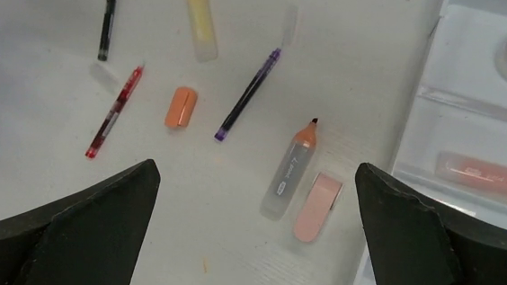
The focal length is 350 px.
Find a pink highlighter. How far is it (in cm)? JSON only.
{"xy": [477, 173], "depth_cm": 30.7}
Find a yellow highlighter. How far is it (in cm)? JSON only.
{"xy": [200, 12], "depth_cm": 38.9}
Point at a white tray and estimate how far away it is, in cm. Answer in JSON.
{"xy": [466, 112], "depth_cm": 32.8}
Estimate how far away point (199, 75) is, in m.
0.39
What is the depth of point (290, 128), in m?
0.36
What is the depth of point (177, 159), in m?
0.38
